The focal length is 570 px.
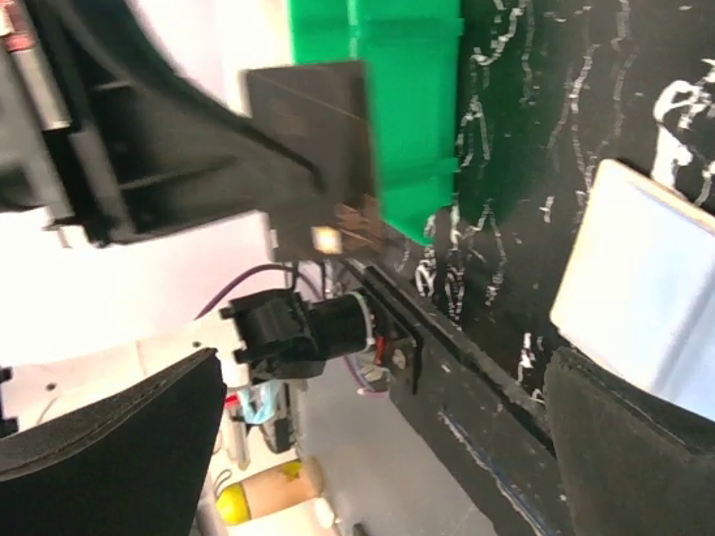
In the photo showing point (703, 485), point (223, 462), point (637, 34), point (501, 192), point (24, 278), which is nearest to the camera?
point (703, 485)

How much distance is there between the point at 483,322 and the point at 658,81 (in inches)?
8.40

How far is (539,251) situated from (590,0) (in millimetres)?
138

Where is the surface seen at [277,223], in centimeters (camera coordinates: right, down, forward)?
(-3.4, -1.9, 24.7)

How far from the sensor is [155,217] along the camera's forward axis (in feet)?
0.798

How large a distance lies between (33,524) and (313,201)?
0.182 meters

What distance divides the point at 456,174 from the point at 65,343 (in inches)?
25.12

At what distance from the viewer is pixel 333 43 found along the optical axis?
0.430 m

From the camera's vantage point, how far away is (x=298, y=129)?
0.235m

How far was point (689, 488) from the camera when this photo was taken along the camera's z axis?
0.241ft

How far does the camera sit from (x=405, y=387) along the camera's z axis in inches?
22.03

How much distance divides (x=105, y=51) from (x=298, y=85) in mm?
71

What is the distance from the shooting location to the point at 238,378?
51.6 cm

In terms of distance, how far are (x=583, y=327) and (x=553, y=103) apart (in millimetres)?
124

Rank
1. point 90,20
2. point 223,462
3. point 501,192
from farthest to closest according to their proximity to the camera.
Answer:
point 223,462
point 501,192
point 90,20

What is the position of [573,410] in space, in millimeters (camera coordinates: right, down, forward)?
(48, 32, 122)

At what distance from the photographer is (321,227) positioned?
9.64 inches

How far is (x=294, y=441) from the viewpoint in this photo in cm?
112.9

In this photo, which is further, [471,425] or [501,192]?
[471,425]

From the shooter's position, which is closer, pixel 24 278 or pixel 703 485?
pixel 703 485

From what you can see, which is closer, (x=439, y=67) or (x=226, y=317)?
(x=439, y=67)

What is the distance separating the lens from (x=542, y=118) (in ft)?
1.033

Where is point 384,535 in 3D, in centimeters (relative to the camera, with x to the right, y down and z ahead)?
(3.6, 35.0, 72.6)
